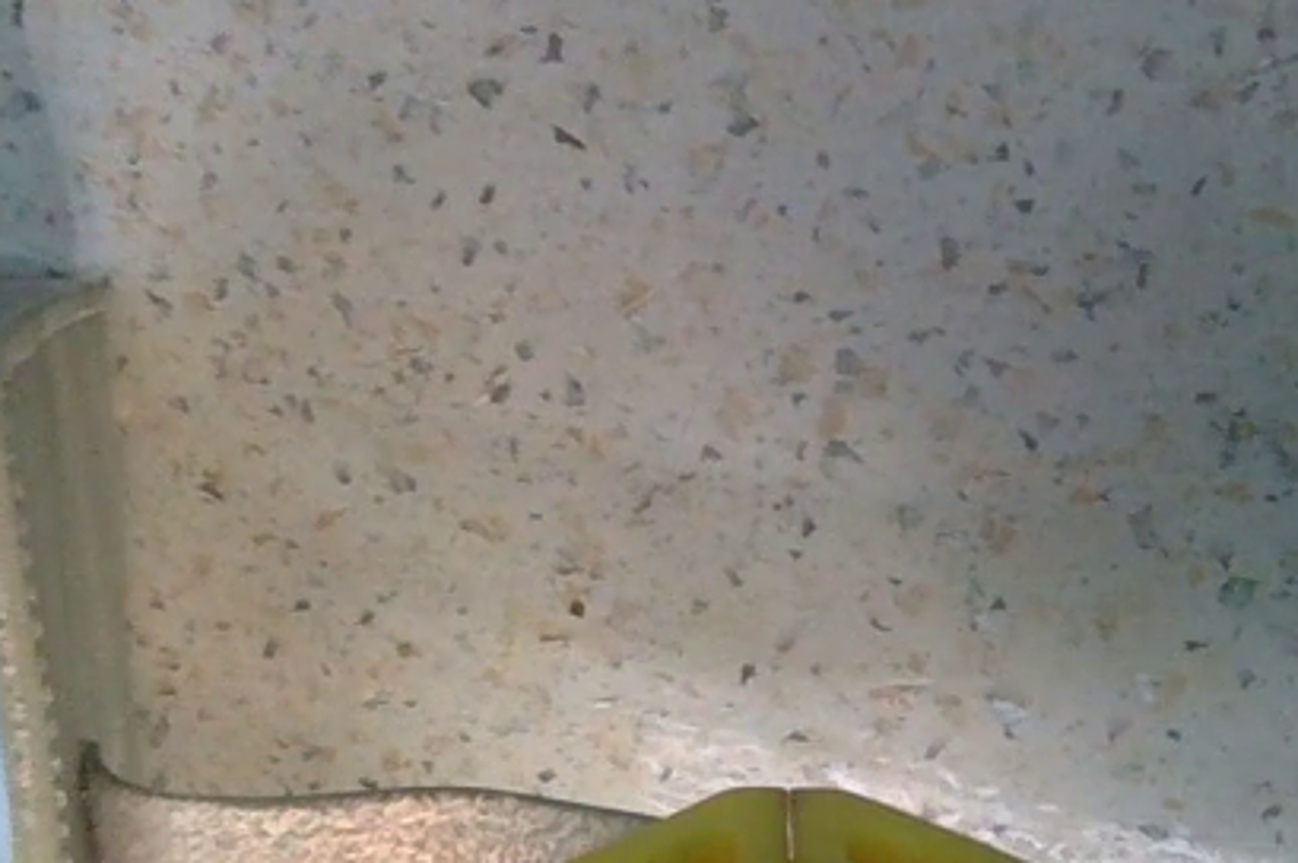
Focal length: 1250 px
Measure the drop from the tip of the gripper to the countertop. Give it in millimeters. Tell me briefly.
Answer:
I'd estimate 44 mm.
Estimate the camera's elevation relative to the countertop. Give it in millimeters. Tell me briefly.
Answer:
It's 128 mm up.
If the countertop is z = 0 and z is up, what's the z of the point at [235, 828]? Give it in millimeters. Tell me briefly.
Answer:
It's 16 mm up.
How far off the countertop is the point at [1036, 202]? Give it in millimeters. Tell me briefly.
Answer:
Its height is 0 mm.
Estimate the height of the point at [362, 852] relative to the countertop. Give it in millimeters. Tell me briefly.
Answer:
Its height is 15 mm.
